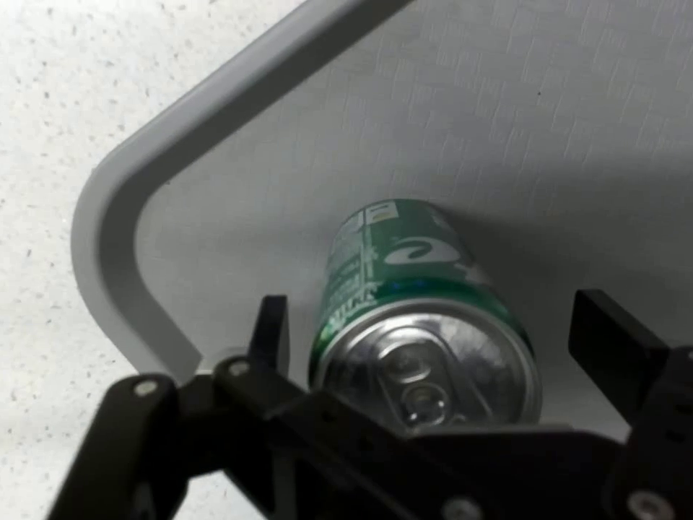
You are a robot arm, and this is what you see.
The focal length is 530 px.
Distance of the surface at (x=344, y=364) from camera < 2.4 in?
No.

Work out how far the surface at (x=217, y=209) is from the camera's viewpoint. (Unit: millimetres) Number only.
218

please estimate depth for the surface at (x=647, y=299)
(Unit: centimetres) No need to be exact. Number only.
23

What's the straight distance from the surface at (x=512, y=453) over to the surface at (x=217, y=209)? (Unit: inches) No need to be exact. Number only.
6

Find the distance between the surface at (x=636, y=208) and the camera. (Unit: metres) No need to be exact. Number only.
0.22

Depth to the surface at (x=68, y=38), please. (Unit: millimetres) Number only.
200

